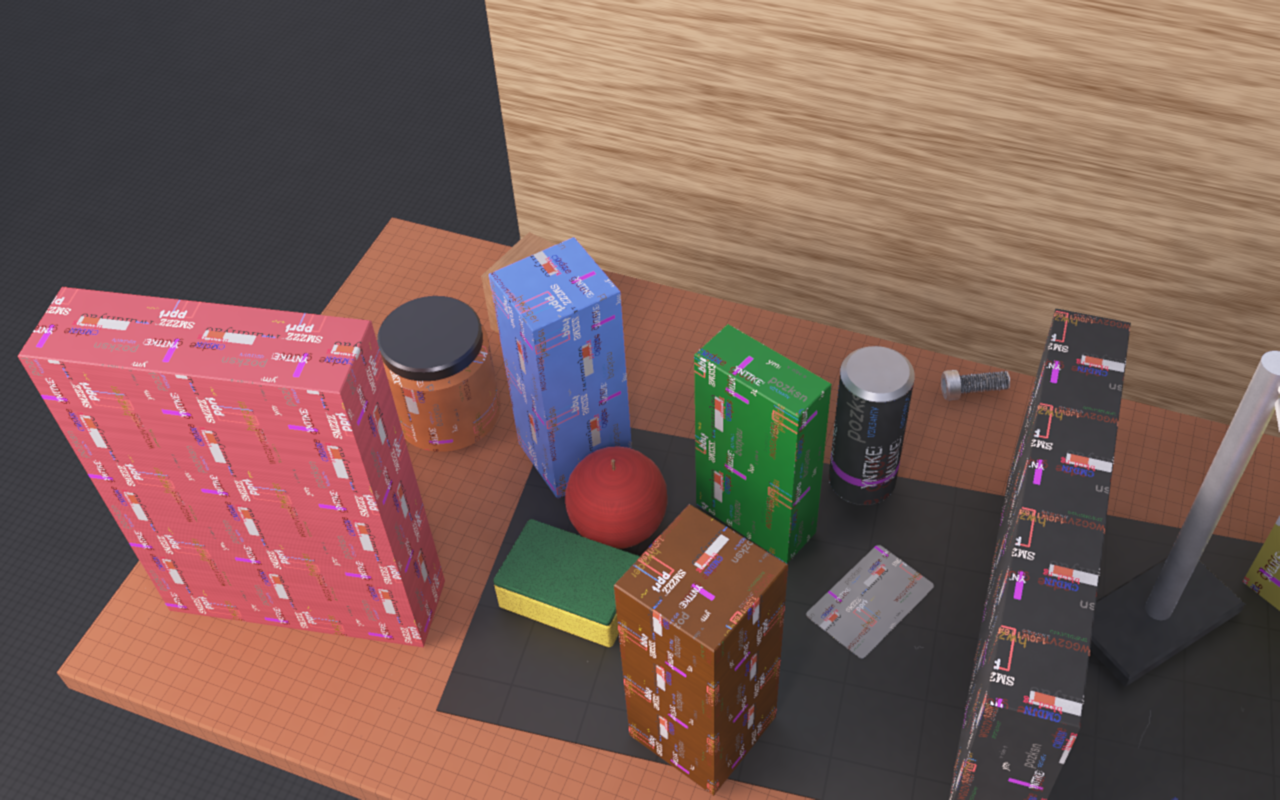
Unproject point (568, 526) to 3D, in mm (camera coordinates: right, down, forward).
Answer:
(-56, 99, 1045)

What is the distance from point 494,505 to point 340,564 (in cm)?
17.9

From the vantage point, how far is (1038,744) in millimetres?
750

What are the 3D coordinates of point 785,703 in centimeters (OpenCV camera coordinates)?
(10.2, 21.4, 94.0)

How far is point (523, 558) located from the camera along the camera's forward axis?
984mm

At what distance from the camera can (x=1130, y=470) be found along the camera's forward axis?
1060 mm

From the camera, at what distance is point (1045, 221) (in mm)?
1324

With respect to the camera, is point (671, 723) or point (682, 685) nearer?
point (682, 685)

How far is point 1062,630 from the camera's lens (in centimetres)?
76.0

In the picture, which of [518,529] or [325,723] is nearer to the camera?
[325,723]

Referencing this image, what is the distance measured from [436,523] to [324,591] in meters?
0.13

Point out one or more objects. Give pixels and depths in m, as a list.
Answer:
- box (701, 645): 0.754 m
- card (870, 601): 0.989 m

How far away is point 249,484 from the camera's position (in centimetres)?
85.3

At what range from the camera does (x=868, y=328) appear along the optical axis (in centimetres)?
152.8

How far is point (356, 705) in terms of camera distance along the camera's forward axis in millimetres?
955

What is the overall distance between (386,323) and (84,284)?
1530 millimetres

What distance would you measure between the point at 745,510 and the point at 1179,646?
0.32 meters

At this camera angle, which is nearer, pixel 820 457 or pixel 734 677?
pixel 734 677
